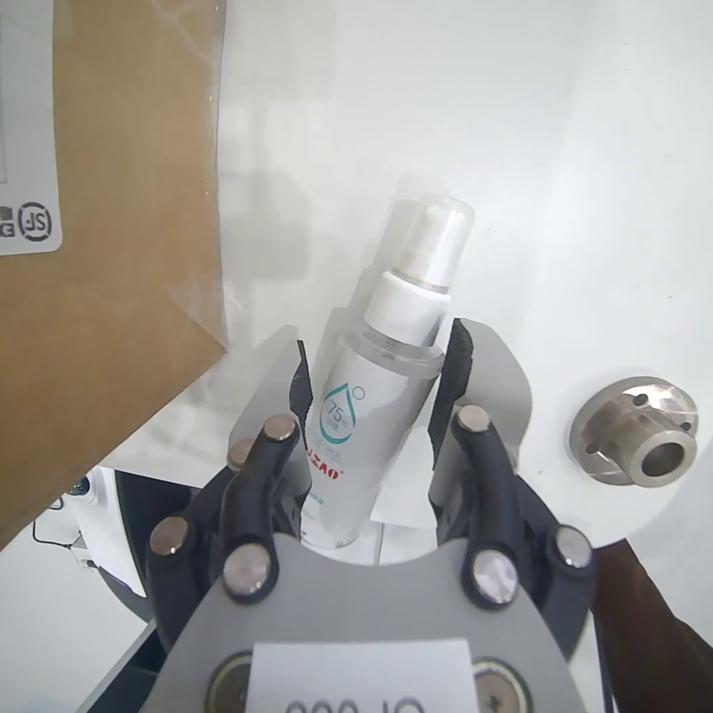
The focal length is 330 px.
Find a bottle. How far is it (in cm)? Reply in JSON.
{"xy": [385, 369], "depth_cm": 10.1}
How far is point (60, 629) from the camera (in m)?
1.181
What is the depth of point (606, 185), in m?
0.115
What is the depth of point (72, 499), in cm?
52.1
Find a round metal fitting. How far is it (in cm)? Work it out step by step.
Location: (634, 431)
Edges: (631, 483), (635, 378)
Size in the image = √((635 - 631)² + (483 - 378)²) = 105 px
Physical size ≈ 4.5 cm
Distance from the camera = focal length × physical size / size in the image = 330 × 4.5 / 105 = 14.1 cm
